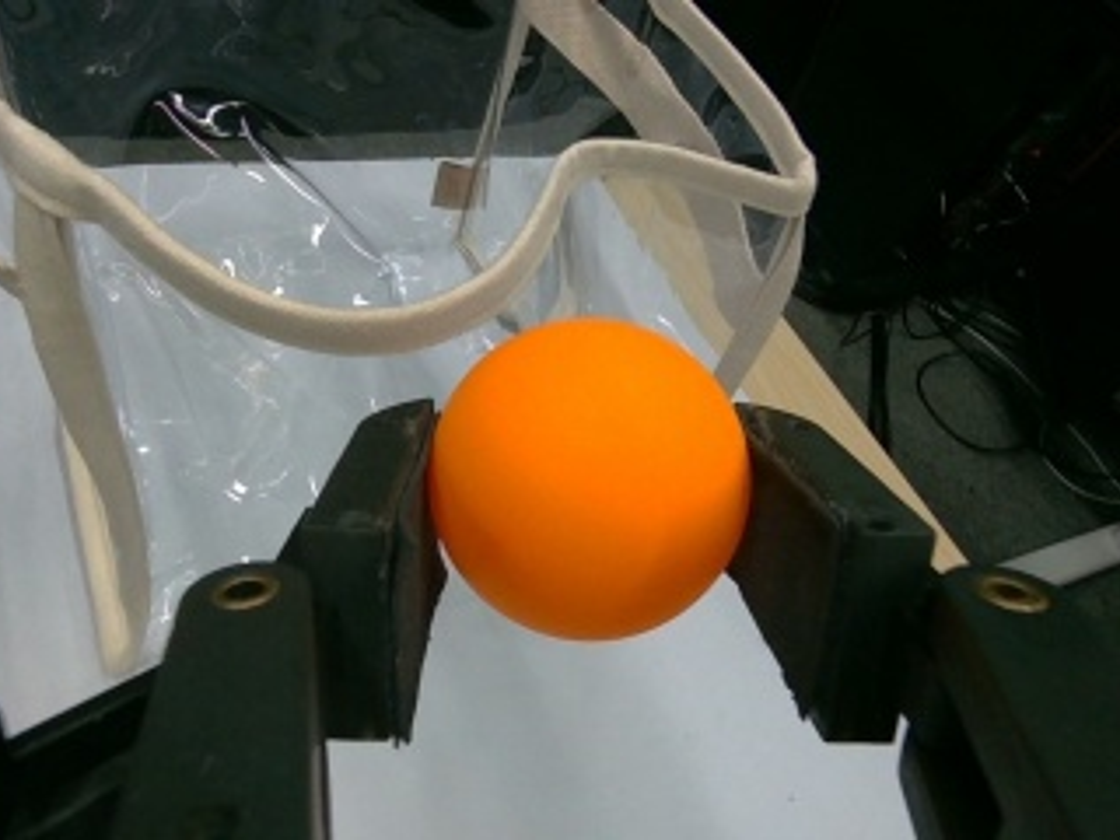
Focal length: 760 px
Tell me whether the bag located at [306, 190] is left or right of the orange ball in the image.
left
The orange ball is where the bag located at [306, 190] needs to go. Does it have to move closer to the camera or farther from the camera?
closer
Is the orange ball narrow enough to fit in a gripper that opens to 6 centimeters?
yes
